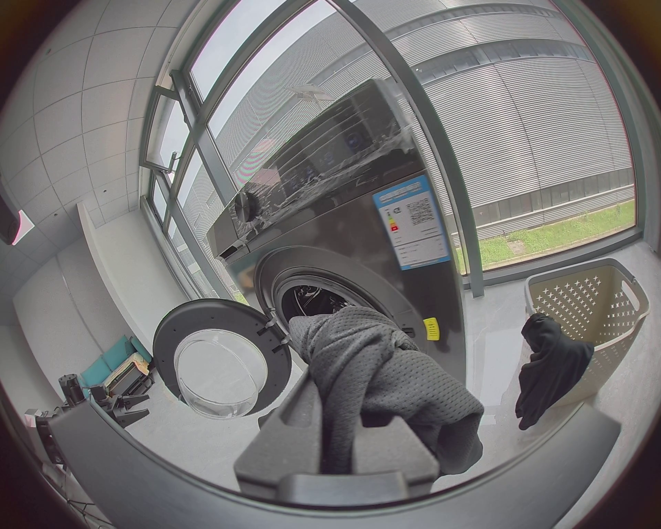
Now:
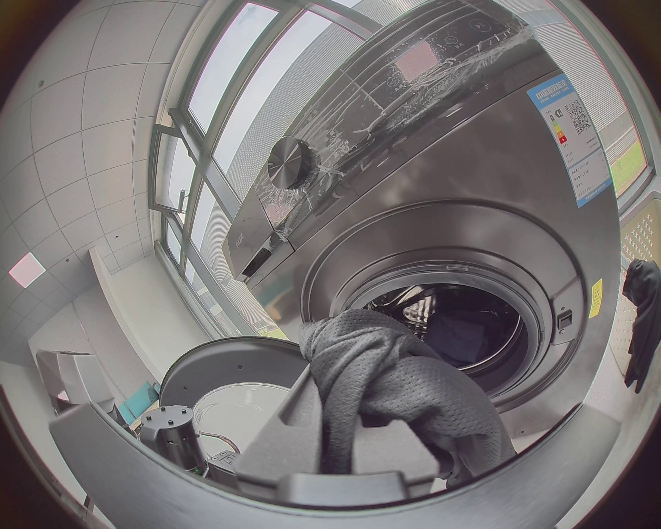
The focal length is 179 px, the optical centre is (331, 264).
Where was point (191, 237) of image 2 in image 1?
[177, 197]
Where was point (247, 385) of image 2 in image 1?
[217, 330]
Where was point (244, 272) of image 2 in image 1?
[220, 255]
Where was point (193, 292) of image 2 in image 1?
[173, 249]
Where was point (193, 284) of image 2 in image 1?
[174, 240]
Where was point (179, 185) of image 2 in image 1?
[171, 147]
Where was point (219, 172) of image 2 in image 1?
[210, 137]
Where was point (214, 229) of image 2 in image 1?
[198, 189]
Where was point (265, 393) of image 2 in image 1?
[228, 337]
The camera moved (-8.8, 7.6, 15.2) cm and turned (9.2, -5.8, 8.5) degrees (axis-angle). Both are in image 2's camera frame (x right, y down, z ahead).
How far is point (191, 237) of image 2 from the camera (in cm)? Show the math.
Match in image 1: (177, 197)
Lens distortion: too large to triangulate
Depth ≈ 219.3 cm
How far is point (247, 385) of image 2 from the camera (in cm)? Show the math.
Match in image 1: (217, 330)
Lens distortion: too large to triangulate
Depth ≈ 27.4 cm
